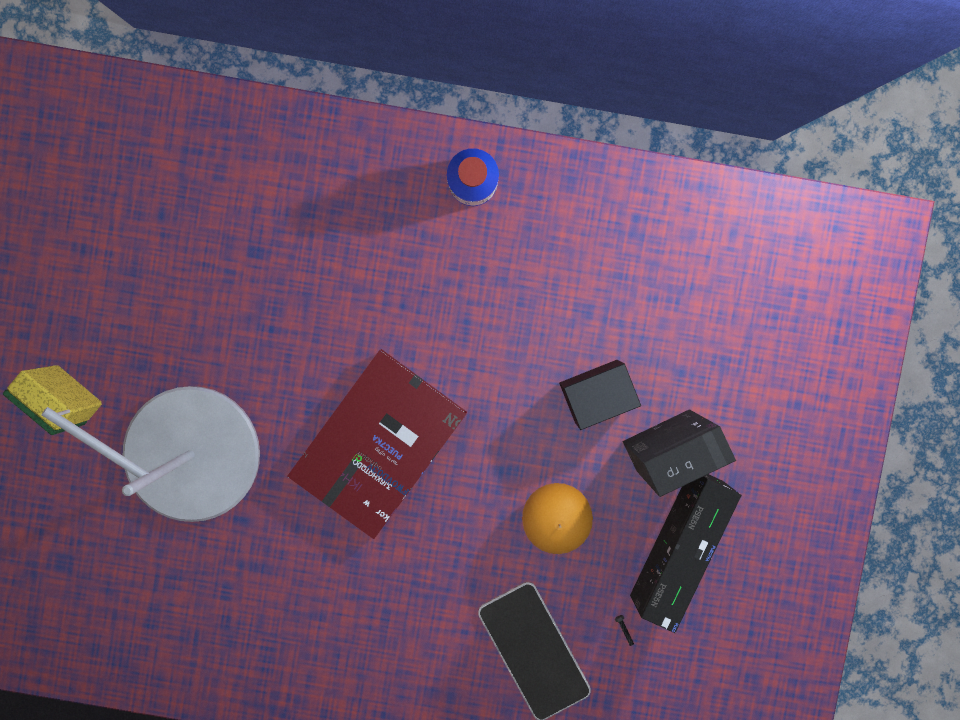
Q: Okay, the box located at (678, 451) versus the phone located at (534, 651): which one's closer to the camera?
A: box
Q: Okay, the point at (207, 470) versus the point at (329, 29): which one's closer to the camera?
A: point at (207, 470)
Q: Okay, the point at (279, 53) versus the point at (499, 627): which one's closer to the camera?
A: point at (499, 627)
Q: Okay, the point at (39, 311) versus the point at (915, 367): which one's closer to the camera?
A: point at (39, 311)
Q: i need the depth for the point at (544, 693)
Measure in m. Leave out the unit.
A: 1.38
Q: Estimate the distance that separates the point at (915, 367) and the box located at (678, 451). Measure in m. Leave out the unit.
A: 1.27
Q: What is the direct line distance between the point at (39, 311) and the phone located at (534, 651)? Measure in m. Leave out the unit.
A: 0.69
